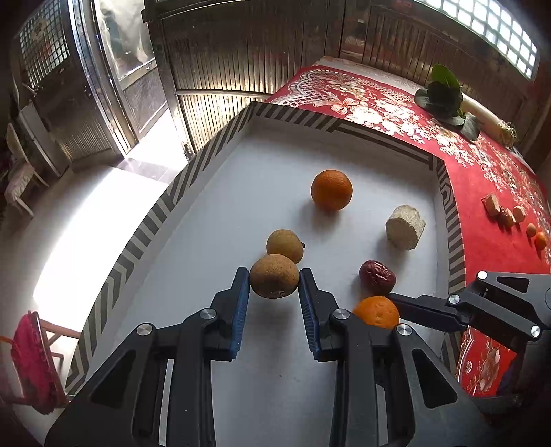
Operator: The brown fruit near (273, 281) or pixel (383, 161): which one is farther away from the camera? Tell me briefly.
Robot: Comparing the brown fruit near (273, 281) with pixel (383, 161), the object at greater depth is pixel (383, 161).
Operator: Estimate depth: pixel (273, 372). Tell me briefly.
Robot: The camera sees pixel (273, 372) at a depth of 0.108 m.
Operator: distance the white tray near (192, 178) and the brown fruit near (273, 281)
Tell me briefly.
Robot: Going straight from the white tray near (192, 178) to the brown fruit near (273, 281) covers 0.110 m.
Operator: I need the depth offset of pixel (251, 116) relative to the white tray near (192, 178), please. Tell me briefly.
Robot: Compared with the white tray near (192, 178), pixel (251, 116) is farther from the lens by 0.055 m.
